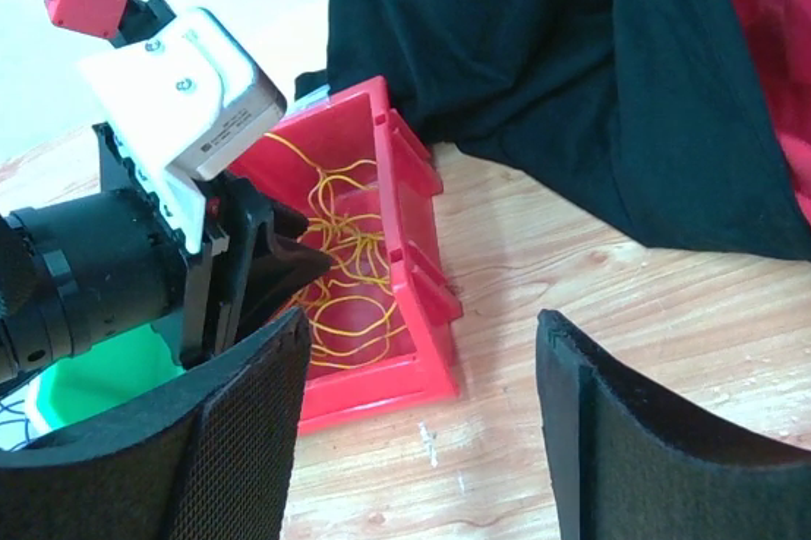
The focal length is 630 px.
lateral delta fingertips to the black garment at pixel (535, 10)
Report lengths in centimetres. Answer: right 5.1
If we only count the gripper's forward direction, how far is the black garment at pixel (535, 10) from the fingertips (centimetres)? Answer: 23.3
